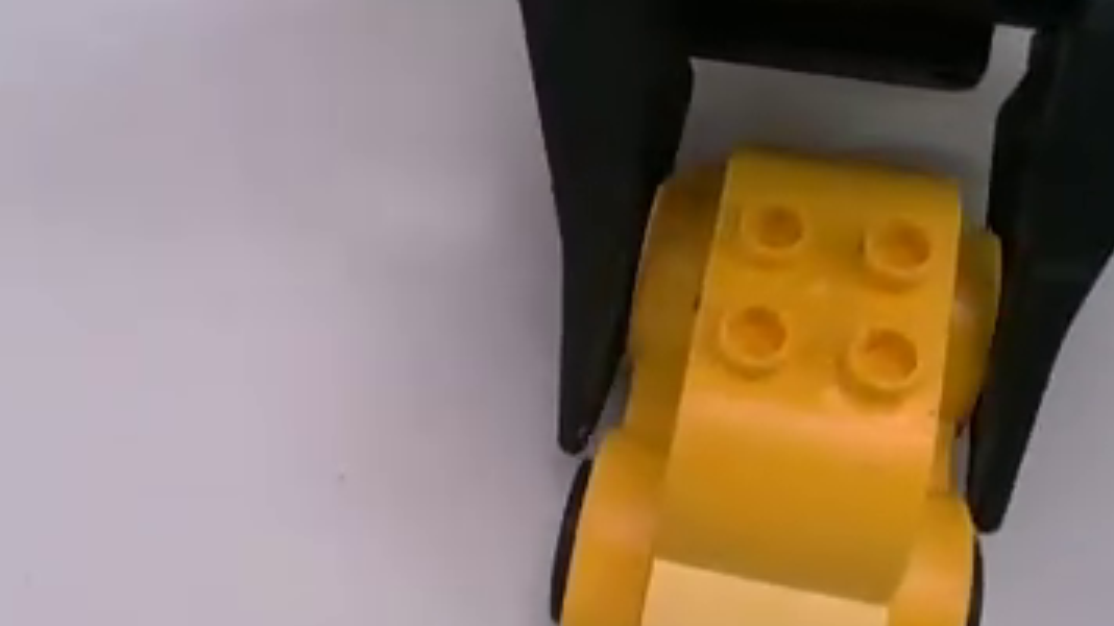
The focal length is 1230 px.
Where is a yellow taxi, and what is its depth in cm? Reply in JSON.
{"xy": [786, 446], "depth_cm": 16.0}
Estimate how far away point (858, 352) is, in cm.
15.8
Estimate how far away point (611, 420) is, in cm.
21.5
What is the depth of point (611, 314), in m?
0.19
